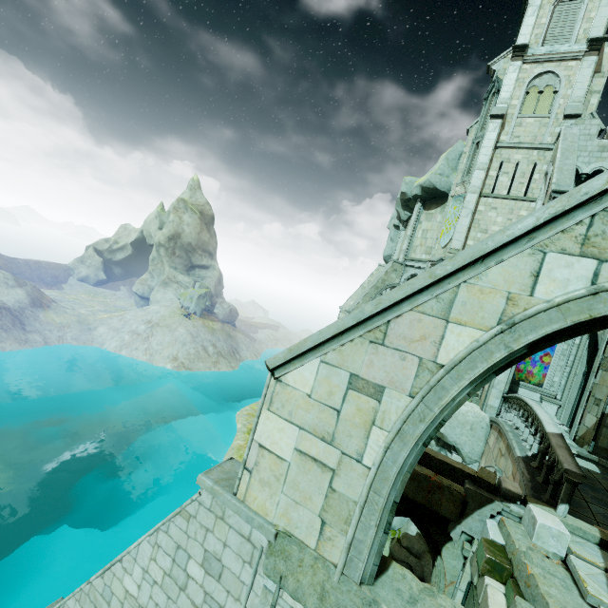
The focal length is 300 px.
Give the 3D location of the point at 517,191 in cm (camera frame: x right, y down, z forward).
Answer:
(1433, -756, 2042)

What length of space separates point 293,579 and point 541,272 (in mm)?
5198

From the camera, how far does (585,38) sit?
66.1ft

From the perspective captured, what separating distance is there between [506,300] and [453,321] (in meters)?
0.61

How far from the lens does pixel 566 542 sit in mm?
5711

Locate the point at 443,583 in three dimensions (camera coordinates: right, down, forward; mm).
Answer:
(3289, 6611, 7184)

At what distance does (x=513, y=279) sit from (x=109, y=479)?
108ft

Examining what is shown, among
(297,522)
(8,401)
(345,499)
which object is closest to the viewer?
(345,499)

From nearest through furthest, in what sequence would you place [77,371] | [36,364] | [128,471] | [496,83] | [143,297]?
1. [496,83]
2. [128,471]
3. [36,364]
4. [77,371]
5. [143,297]

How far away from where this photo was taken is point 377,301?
4.09 metres

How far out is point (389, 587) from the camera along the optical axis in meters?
4.04

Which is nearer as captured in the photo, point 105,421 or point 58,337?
point 105,421

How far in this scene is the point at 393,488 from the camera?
3.94 metres

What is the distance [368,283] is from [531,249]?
31.7 m

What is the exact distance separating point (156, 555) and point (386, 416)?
201 inches

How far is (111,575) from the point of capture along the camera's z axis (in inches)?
236

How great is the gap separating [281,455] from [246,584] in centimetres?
207

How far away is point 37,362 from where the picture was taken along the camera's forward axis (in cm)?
3594

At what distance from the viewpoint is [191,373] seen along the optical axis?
45.1 m

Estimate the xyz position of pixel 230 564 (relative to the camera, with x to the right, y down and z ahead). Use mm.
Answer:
(-1168, 4138, 4824)

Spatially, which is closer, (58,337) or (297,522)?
(297,522)

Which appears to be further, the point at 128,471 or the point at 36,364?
the point at 36,364

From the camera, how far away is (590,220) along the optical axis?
3.27 metres
